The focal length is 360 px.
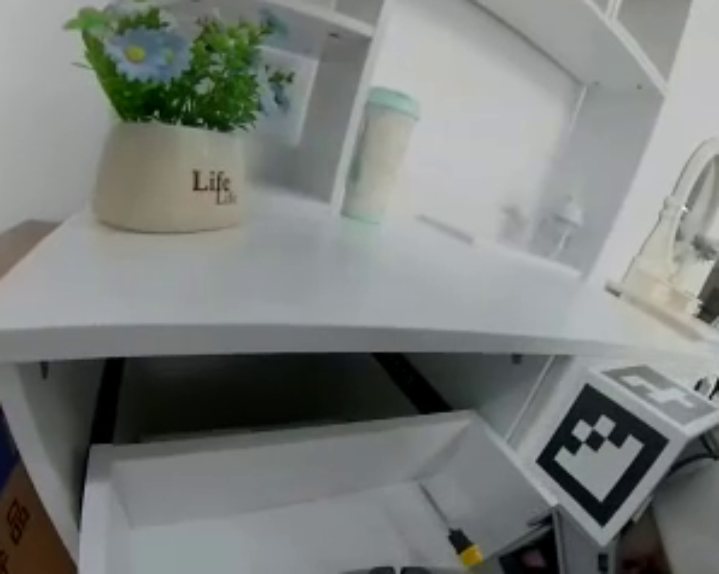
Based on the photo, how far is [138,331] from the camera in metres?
0.140

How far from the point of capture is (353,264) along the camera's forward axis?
29.8cm

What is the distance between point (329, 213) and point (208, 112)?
10.52 inches

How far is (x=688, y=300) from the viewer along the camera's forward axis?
4.603ft

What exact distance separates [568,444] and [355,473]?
208mm

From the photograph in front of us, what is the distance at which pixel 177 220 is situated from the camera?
269 millimetres

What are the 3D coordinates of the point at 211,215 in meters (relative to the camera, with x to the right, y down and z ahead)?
(-0.116, -0.059, 0.291)

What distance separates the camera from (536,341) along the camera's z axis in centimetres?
25.2

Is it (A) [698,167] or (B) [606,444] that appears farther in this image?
(A) [698,167]

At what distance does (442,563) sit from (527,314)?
237 mm

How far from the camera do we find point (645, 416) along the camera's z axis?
0.122m

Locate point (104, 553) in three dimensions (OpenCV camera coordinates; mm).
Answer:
(-143, 130, 141)

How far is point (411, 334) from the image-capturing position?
0.199 meters

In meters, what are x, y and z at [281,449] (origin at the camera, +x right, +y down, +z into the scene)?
(-0.062, 0.119, 0.252)

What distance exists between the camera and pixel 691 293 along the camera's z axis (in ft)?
5.035

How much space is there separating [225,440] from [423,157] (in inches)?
29.16

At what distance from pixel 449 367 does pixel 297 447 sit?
22.4 centimetres

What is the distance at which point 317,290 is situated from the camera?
0.220m

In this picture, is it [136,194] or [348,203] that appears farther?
[348,203]

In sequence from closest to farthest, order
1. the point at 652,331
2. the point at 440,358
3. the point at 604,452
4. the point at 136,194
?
1. the point at 604,452
2. the point at 136,194
3. the point at 440,358
4. the point at 652,331

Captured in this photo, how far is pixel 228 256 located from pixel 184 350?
0.349ft

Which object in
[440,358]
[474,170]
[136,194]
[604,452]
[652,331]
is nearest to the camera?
[604,452]

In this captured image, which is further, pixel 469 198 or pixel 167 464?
pixel 469 198
